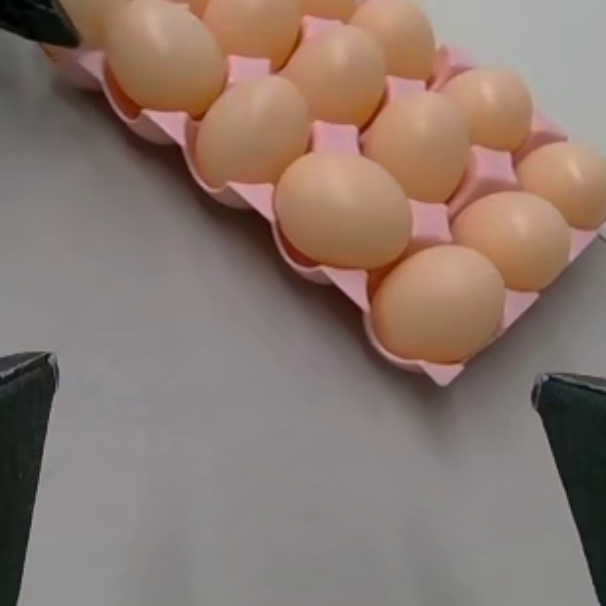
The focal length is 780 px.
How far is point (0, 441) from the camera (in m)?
0.08
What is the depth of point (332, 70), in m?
0.30
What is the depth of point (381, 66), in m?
0.30
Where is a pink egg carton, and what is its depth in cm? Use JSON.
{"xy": [492, 170], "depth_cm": 29.8}
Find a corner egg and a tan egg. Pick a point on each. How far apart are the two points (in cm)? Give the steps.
Corner egg: at (518, 229), depth ~ 27.6 cm
Tan egg: at (439, 303), depth ~ 25.8 cm
Offset across the image ~ 4.2 cm
Depth offset = 27.6 - 25.8 = 1.8 cm
Distance = sqrt(offset across the image**2 + depth offset**2) = sqrt(4.2**2 + 1.8**2) = 4.6 cm
